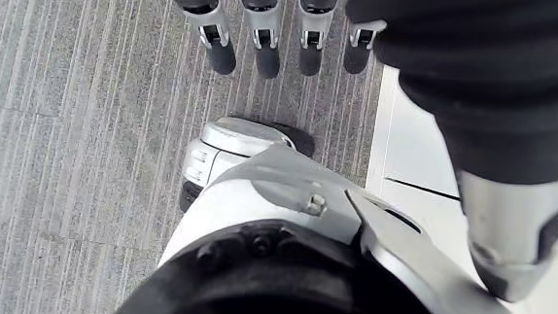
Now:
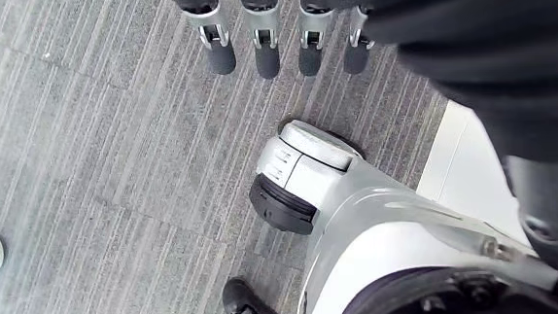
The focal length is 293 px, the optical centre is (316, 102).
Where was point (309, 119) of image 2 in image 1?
[252, 113]
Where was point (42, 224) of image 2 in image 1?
out of view
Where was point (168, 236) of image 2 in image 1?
[125, 260]
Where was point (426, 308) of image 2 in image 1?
moved
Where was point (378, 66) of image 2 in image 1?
hidden
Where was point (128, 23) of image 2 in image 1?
[49, 50]
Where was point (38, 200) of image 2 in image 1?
out of view
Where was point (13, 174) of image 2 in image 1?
out of view
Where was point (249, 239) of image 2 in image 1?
hidden
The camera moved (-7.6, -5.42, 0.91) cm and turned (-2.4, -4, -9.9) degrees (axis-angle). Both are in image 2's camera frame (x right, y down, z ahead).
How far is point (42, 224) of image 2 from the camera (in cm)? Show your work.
Match in image 1: out of view, so can't triangulate
Estimated depth ≈ 58.8 cm
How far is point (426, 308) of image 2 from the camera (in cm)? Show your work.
Match in image 1: it moved, so can't triangulate
Estimated depth ≈ 10.9 cm
